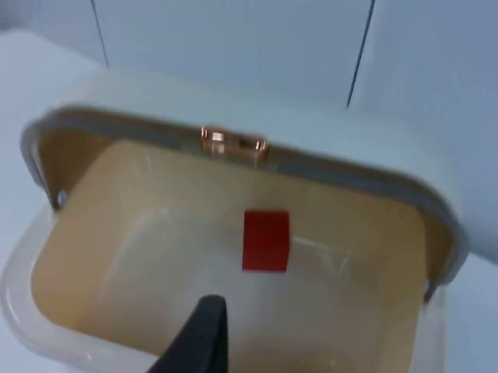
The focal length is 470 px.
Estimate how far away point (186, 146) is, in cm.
31.3
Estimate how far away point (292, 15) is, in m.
0.513
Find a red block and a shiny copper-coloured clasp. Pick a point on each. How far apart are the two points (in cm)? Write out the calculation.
Red block: at (267, 229), depth: about 53.9 cm
Shiny copper-coloured clasp: at (219, 141), depth: about 30.4 cm
Offset in the image plane: about 8.2 cm
Depth offset = 53.9 - 30.4 = 23.5 cm
Distance = sqrt(offset in the image plane^2 + depth offset^2) = sqrt(8.2^2 + 23.5^2) = 24.9 cm
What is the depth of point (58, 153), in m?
0.386
